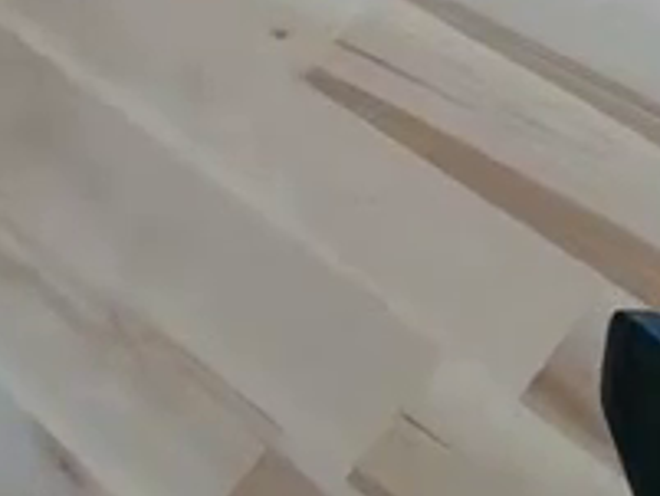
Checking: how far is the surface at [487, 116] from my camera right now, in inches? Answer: Roughly 13.2in.
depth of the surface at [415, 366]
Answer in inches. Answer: The surface at [415, 366] sits about 12.1in away.
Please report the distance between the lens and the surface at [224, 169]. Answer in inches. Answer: Somewhere near 13.2in.
